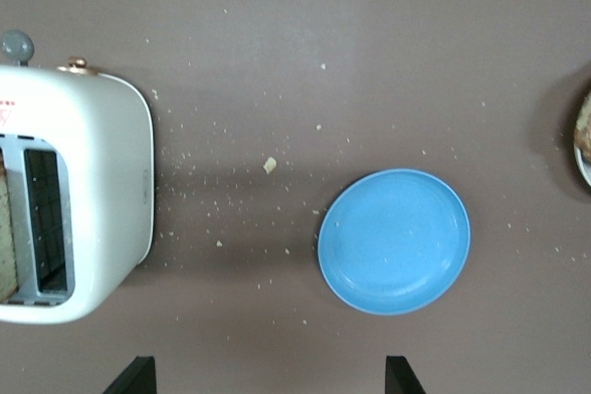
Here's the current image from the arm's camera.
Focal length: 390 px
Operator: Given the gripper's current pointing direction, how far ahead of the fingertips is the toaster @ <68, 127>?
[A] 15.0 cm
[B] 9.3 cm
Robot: [A]
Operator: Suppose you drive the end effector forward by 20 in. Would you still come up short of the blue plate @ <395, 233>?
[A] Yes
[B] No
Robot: [B]
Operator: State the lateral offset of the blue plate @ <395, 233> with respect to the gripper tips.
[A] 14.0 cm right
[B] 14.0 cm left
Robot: [A]
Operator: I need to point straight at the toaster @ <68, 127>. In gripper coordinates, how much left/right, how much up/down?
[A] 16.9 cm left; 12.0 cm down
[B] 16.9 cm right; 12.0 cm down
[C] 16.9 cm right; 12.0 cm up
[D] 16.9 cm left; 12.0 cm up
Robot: [D]
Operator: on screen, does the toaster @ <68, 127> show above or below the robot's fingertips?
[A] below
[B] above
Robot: [B]
